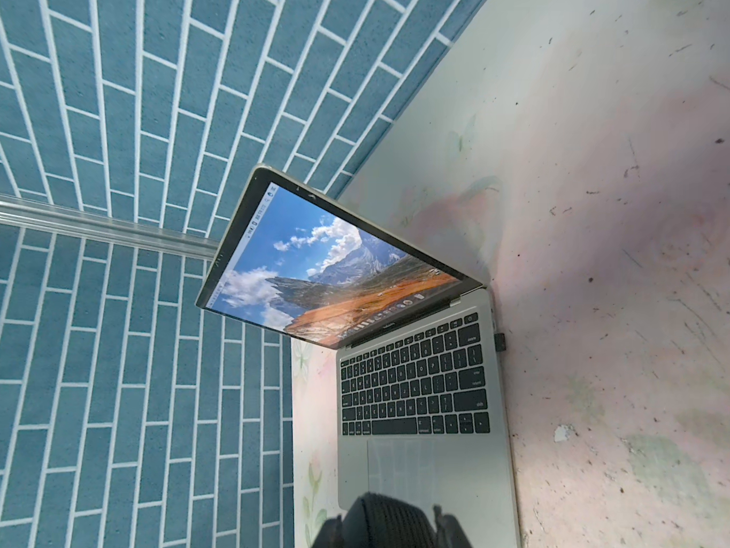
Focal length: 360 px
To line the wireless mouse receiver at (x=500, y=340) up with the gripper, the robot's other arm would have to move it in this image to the left.
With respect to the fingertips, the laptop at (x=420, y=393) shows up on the right side of the frame.
